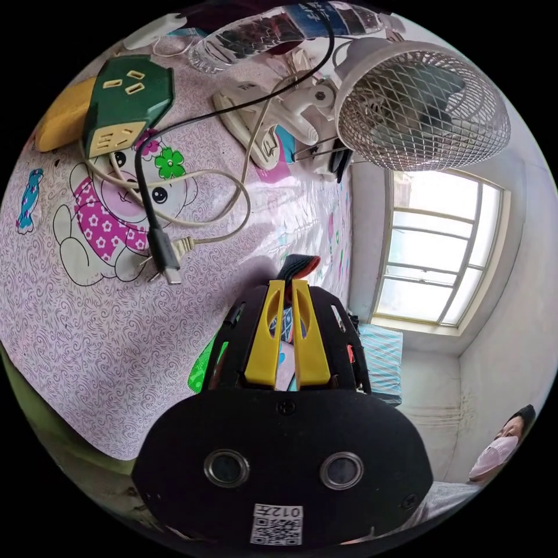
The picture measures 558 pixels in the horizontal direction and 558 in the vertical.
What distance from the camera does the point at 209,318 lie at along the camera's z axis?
7.95 inches

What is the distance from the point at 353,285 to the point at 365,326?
2.385ft

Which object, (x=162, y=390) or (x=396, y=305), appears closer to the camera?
(x=162, y=390)

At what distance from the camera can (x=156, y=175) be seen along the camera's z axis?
0.11m

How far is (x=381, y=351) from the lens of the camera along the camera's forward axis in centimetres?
197.8

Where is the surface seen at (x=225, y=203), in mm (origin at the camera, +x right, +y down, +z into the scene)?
(-77, -109, 201)

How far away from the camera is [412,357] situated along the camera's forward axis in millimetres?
2280

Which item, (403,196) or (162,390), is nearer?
(162,390)

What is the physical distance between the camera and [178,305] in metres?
0.16

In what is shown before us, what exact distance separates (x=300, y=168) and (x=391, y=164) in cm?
30.1

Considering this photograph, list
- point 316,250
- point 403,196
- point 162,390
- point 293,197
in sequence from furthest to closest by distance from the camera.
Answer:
point 403,196 → point 316,250 → point 293,197 → point 162,390

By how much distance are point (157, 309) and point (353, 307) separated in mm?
2811

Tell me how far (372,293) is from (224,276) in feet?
8.34

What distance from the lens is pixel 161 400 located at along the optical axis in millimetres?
132

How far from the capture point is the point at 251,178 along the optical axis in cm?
23.7

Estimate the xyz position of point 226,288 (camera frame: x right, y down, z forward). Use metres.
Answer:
(-0.079, 0.007, 0.226)

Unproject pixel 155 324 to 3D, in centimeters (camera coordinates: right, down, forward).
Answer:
(-13.2, 4.2, 13.7)

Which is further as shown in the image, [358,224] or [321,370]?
[358,224]

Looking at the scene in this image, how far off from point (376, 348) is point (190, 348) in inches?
99.82

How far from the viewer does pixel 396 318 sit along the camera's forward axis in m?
2.43

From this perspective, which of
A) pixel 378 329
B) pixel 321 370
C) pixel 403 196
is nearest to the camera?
pixel 321 370

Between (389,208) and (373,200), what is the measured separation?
0.713ft

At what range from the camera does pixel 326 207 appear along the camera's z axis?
0.69 metres
